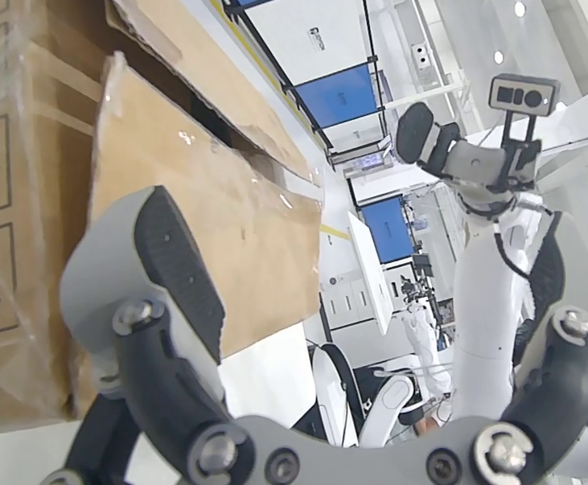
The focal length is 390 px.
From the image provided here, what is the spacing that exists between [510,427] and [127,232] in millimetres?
86

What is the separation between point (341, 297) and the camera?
3.224 meters

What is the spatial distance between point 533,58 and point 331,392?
232.23 inches

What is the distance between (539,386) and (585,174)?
6916 mm

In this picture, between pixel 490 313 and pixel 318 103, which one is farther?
pixel 318 103

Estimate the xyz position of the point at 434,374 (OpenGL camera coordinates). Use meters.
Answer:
(0.648, -0.615, -1.763)

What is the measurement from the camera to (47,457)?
0.964ft

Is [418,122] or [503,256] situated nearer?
[418,122]

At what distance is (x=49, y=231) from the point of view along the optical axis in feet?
0.448

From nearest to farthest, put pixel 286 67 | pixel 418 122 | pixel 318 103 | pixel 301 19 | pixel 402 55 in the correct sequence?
pixel 418 122, pixel 301 19, pixel 286 67, pixel 318 103, pixel 402 55

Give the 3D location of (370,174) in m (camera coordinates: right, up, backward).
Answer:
(1.239, 1.095, -6.111)

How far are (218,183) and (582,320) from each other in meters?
0.190

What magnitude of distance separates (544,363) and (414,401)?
86.99 inches

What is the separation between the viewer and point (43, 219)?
0.137 m

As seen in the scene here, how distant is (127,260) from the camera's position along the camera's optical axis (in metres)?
0.090

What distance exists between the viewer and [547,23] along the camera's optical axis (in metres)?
4.857

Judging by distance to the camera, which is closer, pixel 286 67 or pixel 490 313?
pixel 490 313

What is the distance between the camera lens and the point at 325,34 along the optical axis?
135.54 inches

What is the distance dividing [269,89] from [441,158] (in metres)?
3.626

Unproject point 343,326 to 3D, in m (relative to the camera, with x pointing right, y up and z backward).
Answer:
(0.423, -0.698, -3.286)

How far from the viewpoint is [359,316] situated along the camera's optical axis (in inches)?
127.70

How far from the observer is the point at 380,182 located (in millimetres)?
6087

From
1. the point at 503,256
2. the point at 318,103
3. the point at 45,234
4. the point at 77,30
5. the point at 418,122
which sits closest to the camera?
the point at 45,234
